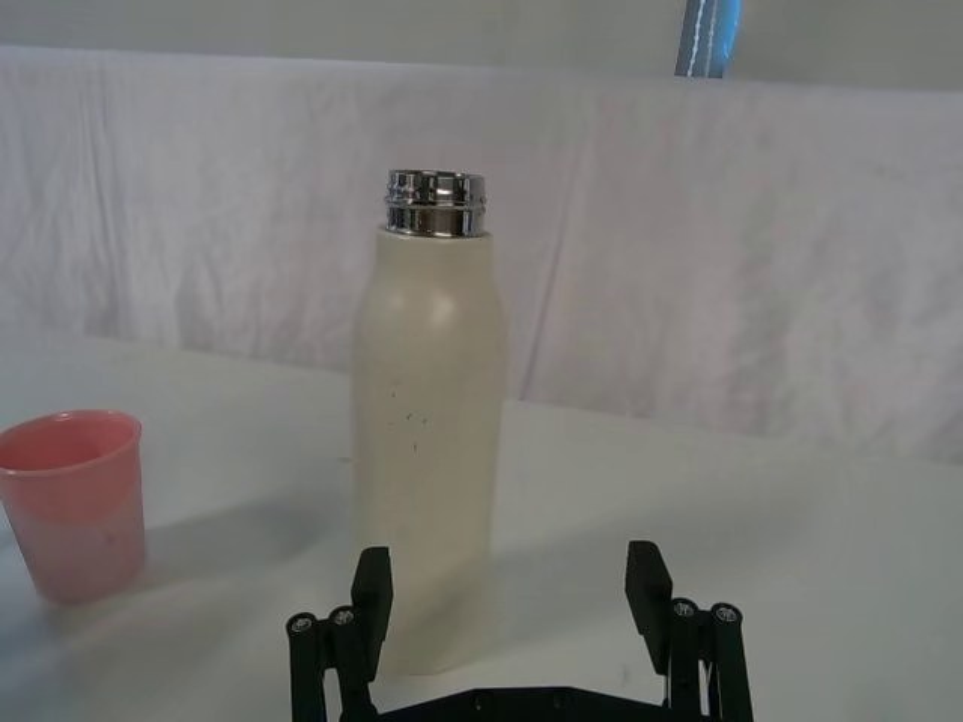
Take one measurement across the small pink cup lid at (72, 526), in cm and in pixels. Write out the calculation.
Physical size ~ 10.2 cm
Opposite edges: (69, 411), (75, 604)
Size in the image = sqrt((75 - 69)**2 + (604 - 411)**2) = 193 px
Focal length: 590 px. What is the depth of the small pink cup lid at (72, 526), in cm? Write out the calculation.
Depth = focal length * physical size / size in the image = 590 * 10.2 / 193 = 31.2 cm
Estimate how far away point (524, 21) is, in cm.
75.8
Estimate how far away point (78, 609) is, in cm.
30.2
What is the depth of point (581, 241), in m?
0.585
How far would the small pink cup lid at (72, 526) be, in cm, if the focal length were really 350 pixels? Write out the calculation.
Depth = focal length * physical size / size in the image = 350 * 10.2 / 193 = 18.5 cm
